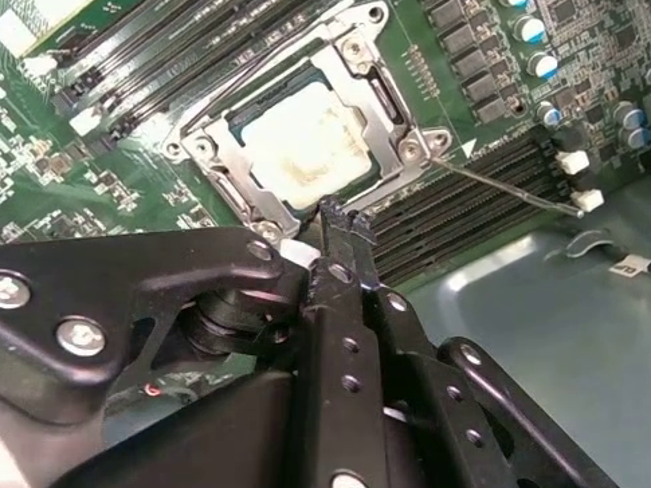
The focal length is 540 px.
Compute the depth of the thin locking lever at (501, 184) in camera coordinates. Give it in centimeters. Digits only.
23.0
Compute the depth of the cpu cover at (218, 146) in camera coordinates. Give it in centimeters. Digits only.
21.1
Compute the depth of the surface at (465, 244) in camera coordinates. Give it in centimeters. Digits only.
24.7
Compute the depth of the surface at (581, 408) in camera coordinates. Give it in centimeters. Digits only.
17.5
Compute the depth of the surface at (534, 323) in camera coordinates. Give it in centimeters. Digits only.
21.3
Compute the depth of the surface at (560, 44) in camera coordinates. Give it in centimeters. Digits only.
20.5
